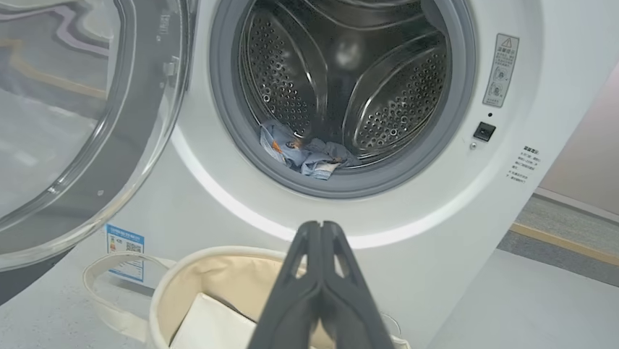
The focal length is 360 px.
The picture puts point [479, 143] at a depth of 46 cm.
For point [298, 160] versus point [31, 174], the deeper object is point [298, 160].
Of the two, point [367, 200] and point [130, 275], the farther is point [130, 275].
